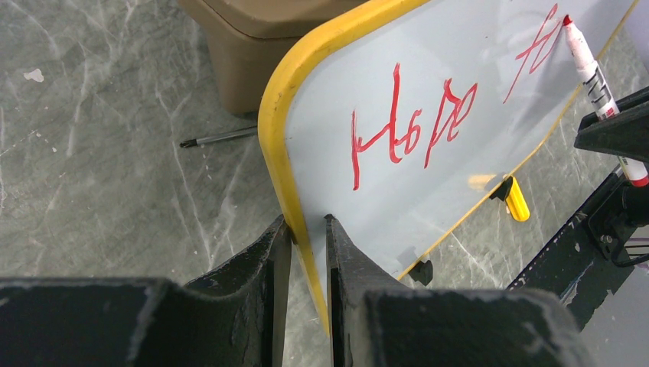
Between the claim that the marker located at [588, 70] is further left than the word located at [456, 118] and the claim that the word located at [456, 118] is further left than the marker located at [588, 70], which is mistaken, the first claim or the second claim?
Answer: the first claim
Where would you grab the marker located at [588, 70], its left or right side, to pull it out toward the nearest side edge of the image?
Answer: right
